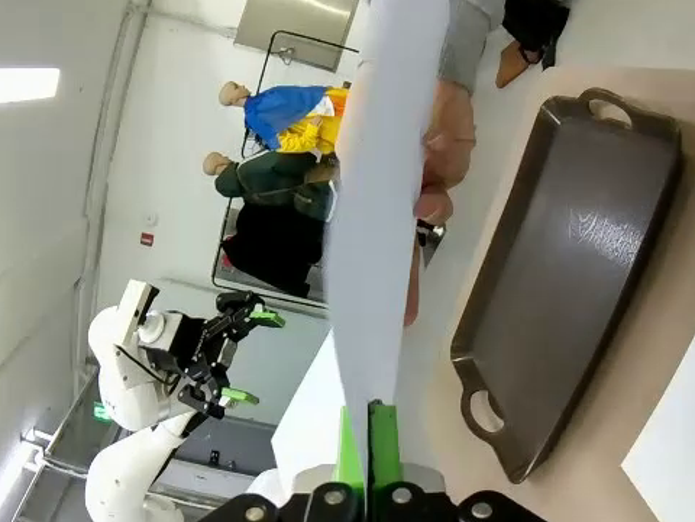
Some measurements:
For the surface at [193, 160] and the surface at [507, 112], which is farther from the camera?
The surface at [193, 160] is further.
Along the viewing direction, how far away is the surface at [565, 58]?
About 2.41 metres from the camera.
How far does the surface at [603, 177] lie from the point of view of this shot?
Depth: 0.50 metres.
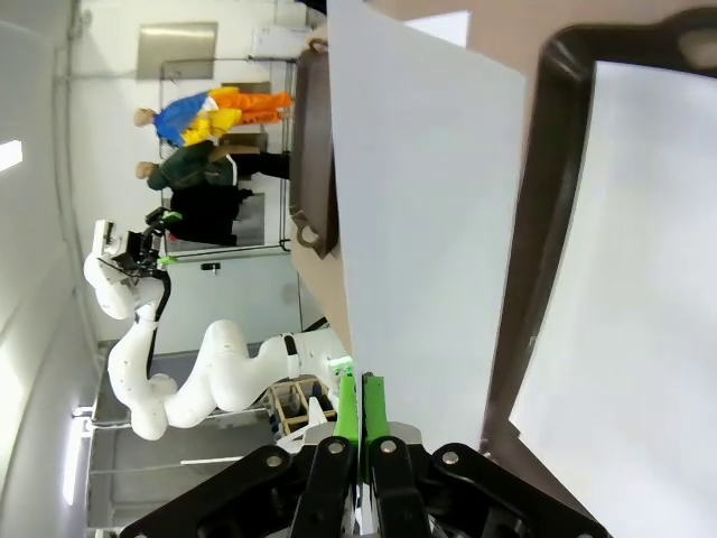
For the surface at [176, 113] and the tray at [549, 202], which is farther from the camera?
The surface at [176, 113] is further.
Along the viewing direction, how far away is the surface at [669, 379]?
About 0.18 metres from the camera.
How far does the surface at [521, 370] lie from the point of view of this shot?
Depth: 0.31 metres.
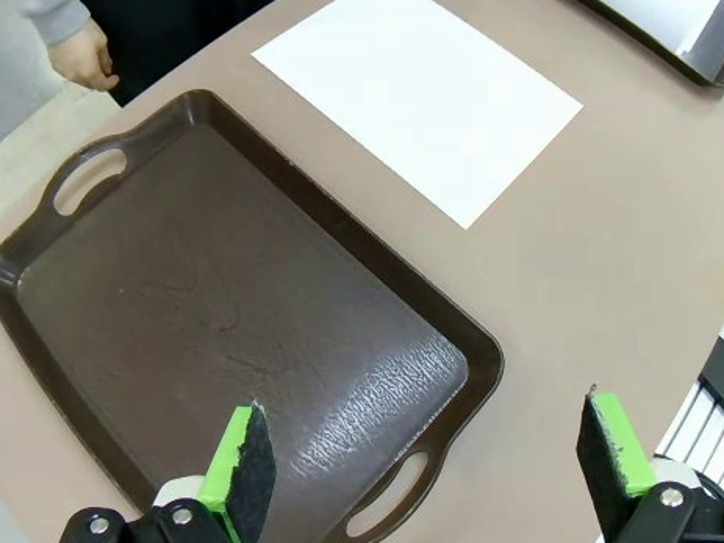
For the surface at [362, 224] and the surface at [713, 43], which is farther from the camera?
The surface at [713, 43] is further.
Along the viewing direction, how far away is the surface at [645, 64]?
About 0.59 metres from the camera.
How far does the surface at [74, 143] lie from the point of view of this shot?
Depth: 1.53 metres.
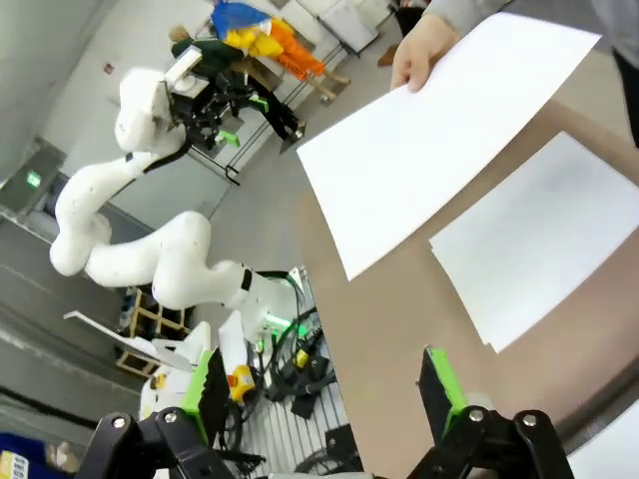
For the white sheet at [449, 130] and the surface at [613, 156], which is farther from the camera?
The surface at [613, 156] is further.
Along the viewing direction, how far away is the surface at [302, 463]?
About 0.69 metres from the camera.
How far does the surface at [79, 182] lie from the point of view of this shot?
Depth: 0.72 metres.
